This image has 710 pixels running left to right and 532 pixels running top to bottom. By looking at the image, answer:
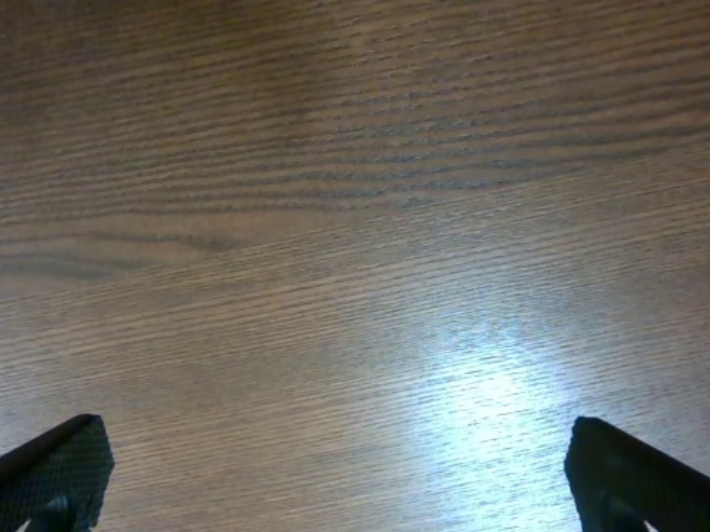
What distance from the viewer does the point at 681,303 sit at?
206 mm

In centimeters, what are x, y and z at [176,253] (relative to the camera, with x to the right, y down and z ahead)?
(-6.8, -0.5, 17.9)

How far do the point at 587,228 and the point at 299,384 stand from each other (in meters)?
0.13

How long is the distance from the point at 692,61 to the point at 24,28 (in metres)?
0.23

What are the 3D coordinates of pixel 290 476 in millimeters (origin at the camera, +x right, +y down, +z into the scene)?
(-29, 93, 211)

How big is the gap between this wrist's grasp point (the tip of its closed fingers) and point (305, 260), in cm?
9.8

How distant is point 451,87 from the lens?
0.17 meters

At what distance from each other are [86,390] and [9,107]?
111mm

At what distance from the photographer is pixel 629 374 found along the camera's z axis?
21.3cm

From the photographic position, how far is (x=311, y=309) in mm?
190

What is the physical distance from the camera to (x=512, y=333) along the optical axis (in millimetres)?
202

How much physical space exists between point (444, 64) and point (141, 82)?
0.348 feet

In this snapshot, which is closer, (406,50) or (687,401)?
(406,50)

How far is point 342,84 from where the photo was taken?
0.554ft

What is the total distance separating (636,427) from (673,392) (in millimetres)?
22

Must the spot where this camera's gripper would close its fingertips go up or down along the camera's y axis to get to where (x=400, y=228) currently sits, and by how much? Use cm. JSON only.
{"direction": "up", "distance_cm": 4.9}

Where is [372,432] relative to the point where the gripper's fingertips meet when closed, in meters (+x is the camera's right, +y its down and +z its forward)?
(0.012, 0.038, 0.114)

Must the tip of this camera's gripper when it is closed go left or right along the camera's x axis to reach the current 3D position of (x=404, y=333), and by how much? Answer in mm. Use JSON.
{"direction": "right", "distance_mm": 25}

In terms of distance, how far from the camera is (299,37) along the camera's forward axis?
0.535ft

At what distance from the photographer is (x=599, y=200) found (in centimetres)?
19.0

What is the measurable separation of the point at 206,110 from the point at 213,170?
0.02 meters

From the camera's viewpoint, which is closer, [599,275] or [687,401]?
[599,275]

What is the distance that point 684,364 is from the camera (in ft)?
0.70

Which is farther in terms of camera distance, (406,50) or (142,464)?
(142,464)

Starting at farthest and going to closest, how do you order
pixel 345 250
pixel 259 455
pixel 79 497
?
pixel 259 455, pixel 345 250, pixel 79 497

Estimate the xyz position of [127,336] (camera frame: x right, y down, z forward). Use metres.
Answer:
(-0.090, 0.028, 0.186)

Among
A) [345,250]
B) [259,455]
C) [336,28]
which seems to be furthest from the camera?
[259,455]
